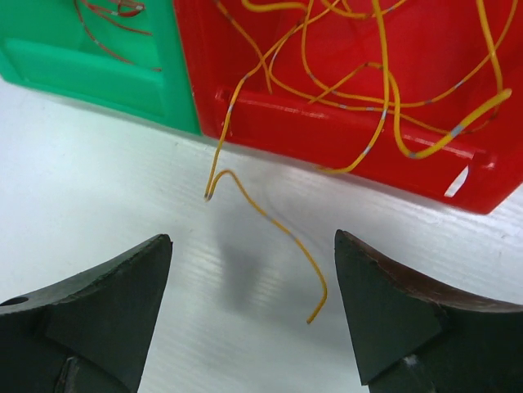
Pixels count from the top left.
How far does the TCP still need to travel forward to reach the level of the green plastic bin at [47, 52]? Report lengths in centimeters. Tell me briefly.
Roughly 6.9 centimetres ahead of the tips.
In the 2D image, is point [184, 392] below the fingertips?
Yes.
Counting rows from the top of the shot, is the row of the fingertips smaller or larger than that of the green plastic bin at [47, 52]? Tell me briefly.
The row number is larger for the fingertips.
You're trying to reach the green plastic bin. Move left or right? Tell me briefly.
Confirmed: left.
